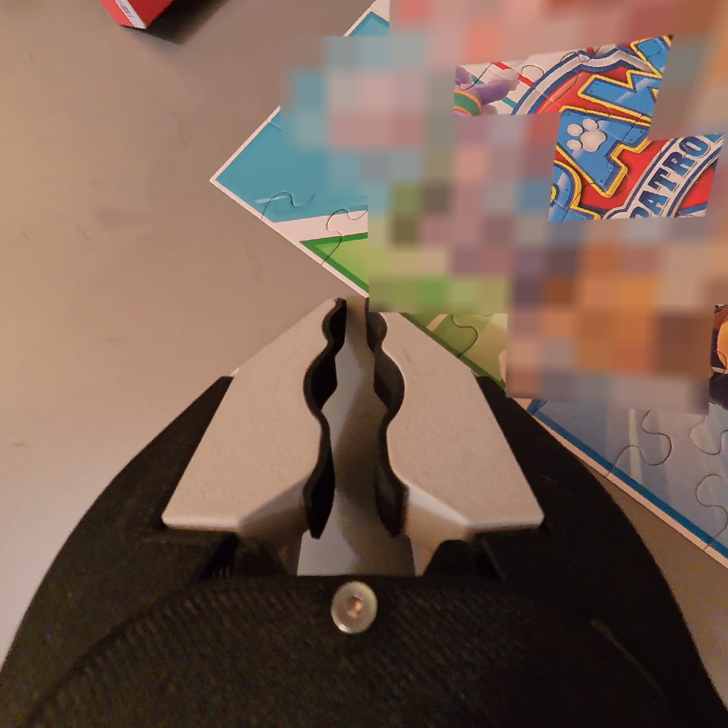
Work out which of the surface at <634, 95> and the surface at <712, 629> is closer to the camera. the surface at <712, 629>
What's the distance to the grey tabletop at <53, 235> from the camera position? 6.7 inches
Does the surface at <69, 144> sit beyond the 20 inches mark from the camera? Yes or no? no
